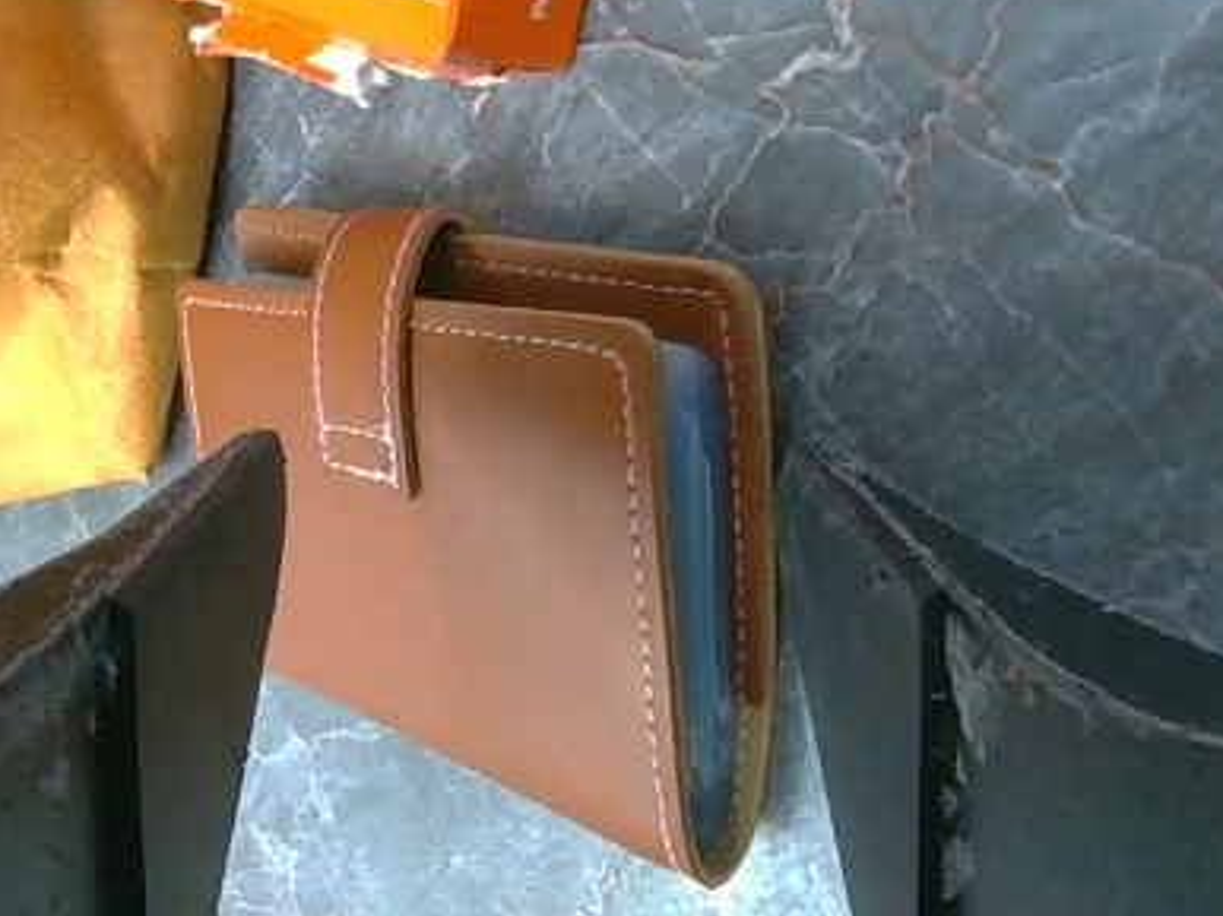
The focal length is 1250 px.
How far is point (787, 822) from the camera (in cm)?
16.0
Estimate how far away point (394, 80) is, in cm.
20.0
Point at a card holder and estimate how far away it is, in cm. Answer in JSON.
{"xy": [464, 388], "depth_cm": 15.6}
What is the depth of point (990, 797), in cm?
8.2
